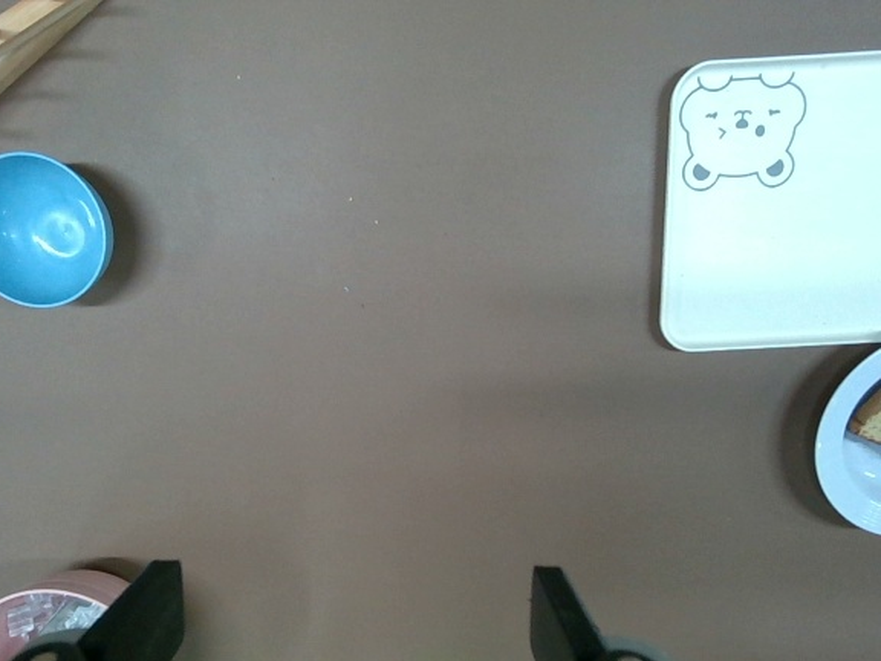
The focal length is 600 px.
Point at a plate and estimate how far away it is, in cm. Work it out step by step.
Location: (774, 146)
Edges: (770, 58), (770, 346)
Size in the image = 346 - 58 = 288 px
True size ≈ 26.8 cm
Distance = focal length · true size / size in the image = 600 · 26.8 / 288 = 55.8 cm
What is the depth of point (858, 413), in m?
0.583
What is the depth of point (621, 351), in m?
0.599
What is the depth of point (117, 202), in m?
0.571
